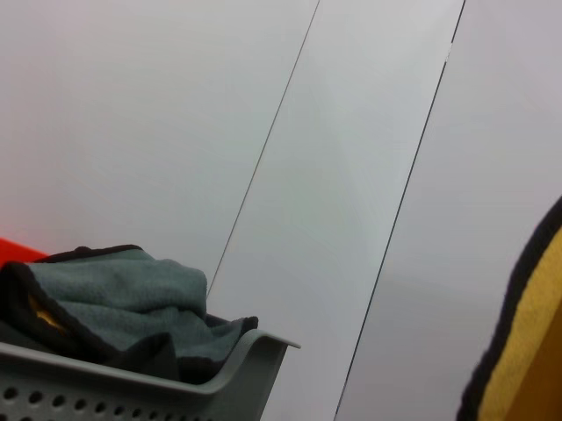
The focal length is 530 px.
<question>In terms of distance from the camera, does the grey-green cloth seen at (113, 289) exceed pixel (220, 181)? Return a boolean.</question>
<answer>False</answer>
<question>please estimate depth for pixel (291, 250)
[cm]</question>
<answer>72.8cm</answer>
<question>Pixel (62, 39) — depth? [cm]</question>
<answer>45.9cm</answer>
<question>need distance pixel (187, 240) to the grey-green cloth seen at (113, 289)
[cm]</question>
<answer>24.2cm</answer>
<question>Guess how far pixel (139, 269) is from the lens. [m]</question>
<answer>0.384m</answer>
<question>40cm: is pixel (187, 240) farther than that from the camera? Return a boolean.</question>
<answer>True</answer>
